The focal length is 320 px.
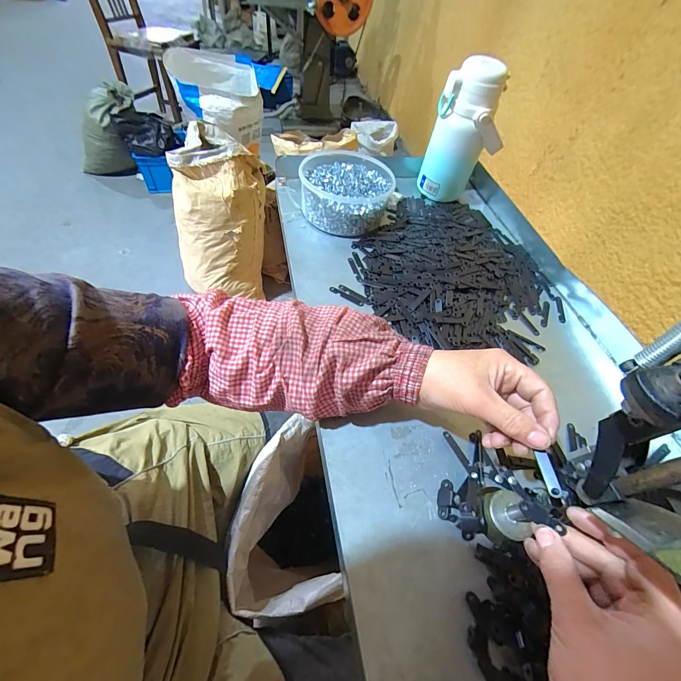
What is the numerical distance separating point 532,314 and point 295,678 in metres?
0.54

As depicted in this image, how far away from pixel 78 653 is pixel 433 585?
0.774ft

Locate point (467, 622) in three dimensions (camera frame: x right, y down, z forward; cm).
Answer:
(9.8, 21.8, 24.5)

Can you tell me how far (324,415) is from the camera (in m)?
0.31

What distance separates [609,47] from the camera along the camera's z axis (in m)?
1.08

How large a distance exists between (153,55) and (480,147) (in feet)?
7.70

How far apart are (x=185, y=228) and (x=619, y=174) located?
58.48 inches

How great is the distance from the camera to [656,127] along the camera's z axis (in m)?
0.95

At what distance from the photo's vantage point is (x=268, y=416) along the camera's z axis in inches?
24.22

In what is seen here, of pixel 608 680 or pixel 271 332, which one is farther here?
pixel 271 332

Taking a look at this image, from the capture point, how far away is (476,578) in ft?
0.86

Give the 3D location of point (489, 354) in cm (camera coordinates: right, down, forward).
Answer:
(12.9, 1.2, 27.3)

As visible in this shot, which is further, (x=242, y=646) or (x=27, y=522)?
(x=242, y=646)

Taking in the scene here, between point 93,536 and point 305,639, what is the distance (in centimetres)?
37.1

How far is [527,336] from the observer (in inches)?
16.74

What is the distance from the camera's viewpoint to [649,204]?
3.180 feet

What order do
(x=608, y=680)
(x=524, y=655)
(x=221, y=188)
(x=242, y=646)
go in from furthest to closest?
(x=221, y=188)
(x=242, y=646)
(x=524, y=655)
(x=608, y=680)

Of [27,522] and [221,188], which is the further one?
[221,188]

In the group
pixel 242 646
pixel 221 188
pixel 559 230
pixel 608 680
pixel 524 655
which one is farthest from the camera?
pixel 559 230

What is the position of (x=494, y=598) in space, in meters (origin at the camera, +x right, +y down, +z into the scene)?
(0.123, 0.206, 0.252)

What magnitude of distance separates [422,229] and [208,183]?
0.85 meters

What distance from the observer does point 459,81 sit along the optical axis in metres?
0.47

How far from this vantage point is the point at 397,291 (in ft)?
1.43
